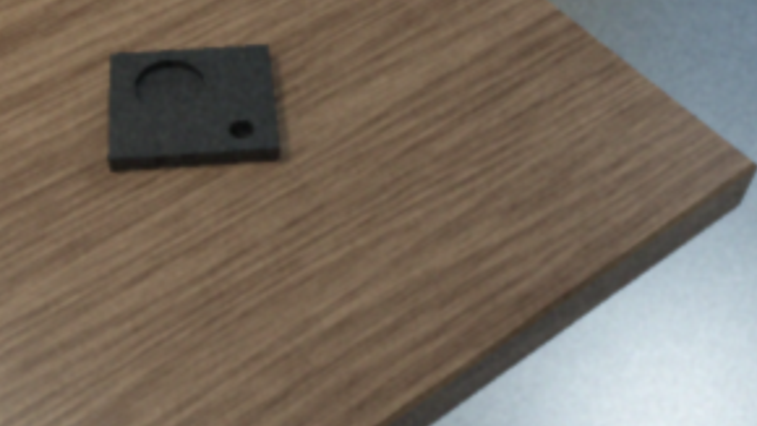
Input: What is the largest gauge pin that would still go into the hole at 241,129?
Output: 0.010 m
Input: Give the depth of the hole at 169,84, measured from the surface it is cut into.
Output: 0.005 m
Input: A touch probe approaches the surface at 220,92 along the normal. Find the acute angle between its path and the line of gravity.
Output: 0 degrees
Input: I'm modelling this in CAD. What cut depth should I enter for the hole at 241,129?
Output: 0.007 m
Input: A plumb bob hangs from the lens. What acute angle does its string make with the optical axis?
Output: 37 degrees
